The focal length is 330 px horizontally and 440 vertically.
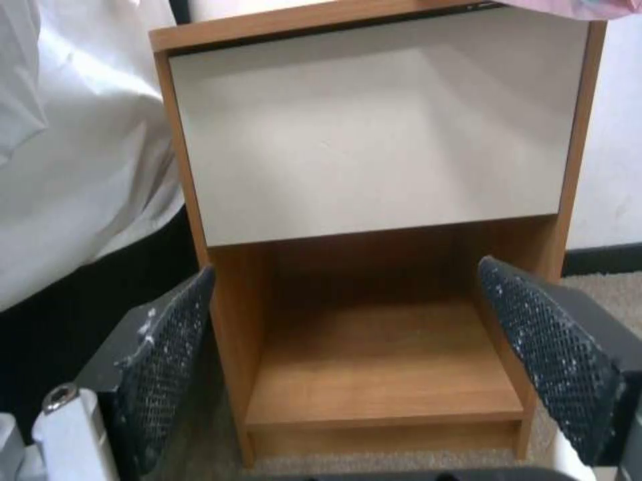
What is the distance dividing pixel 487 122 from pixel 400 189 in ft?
0.298

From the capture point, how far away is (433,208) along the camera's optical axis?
1.091 feet

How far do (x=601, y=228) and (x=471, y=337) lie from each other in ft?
1.379

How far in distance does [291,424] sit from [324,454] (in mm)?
68

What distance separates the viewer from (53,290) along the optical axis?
0.251 metres

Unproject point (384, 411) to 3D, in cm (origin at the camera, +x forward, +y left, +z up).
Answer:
(44.5, -8.4, -17.1)

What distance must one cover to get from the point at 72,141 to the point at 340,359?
1.316 feet

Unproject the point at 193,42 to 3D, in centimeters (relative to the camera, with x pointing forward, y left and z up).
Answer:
(27.4, 11.0, 12.9)

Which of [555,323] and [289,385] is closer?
[555,323]

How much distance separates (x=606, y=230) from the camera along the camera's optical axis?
0.695 metres

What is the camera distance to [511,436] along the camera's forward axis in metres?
0.444

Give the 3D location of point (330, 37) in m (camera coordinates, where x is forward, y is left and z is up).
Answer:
(0.279, -0.007, 0.134)

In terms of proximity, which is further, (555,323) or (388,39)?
(388,39)

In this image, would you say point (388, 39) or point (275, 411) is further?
point (275, 411)

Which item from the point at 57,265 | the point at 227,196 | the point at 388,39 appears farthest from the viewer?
the point at 227,196

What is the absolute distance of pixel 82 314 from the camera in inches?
11.07

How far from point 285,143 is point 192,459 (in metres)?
0.399

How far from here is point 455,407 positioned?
0.435 meters

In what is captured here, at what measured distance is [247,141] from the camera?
1.040 feet

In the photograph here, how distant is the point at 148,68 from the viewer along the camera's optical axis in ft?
1.191

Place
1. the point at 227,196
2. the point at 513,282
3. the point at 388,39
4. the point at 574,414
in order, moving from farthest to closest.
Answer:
the point at 227,196 → the point at 388,39 → the point at 513,282 → the point at 574,414

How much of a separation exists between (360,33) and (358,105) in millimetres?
45

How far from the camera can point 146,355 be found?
80 mm
